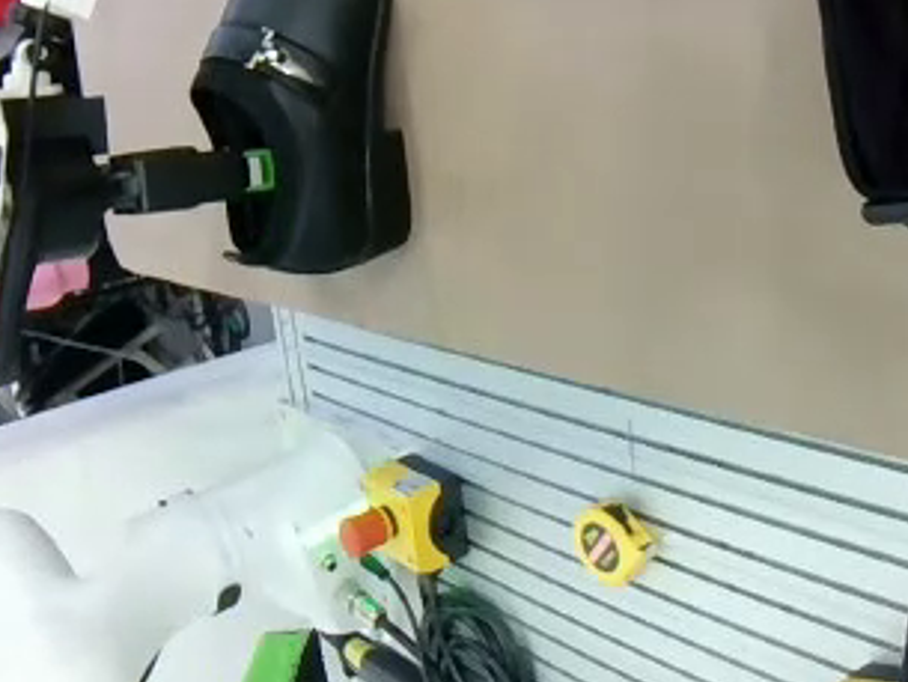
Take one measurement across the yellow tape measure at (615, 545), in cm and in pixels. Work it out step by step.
Physical size: about 5.9 cm
Edge pixels: (582, 512), (639, 569)
Apparent size = sqrt((639 - 582)^2 + (569 - 512)^2) = 81 px
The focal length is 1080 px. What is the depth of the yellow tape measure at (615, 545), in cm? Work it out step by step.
Distance = focal length * physical size / apparent size = 1080 * 5.9 / 81 = 78.7 cm
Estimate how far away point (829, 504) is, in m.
0.63
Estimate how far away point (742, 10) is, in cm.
41.4
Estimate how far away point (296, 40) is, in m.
0.56
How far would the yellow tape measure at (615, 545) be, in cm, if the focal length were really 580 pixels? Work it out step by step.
Distance = focal length * physical size / apparent size = 580 * 5.9 / 81 = 42.2 cm
